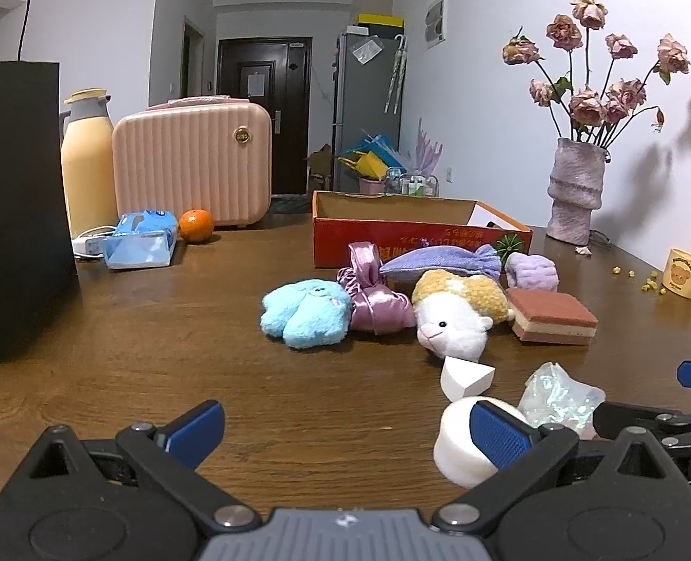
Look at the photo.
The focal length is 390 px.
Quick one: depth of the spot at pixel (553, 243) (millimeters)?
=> Looks like 771 mm.
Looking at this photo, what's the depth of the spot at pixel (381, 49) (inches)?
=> Its depth is about 112.1 in.
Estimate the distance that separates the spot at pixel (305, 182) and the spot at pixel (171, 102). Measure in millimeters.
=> Close to 4473 mm.
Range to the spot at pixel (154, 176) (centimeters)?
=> Somewhere near 63.5 cm.
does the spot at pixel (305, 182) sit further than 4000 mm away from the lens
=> Yes.
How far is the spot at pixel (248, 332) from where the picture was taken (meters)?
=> Depth: 0.370 m.
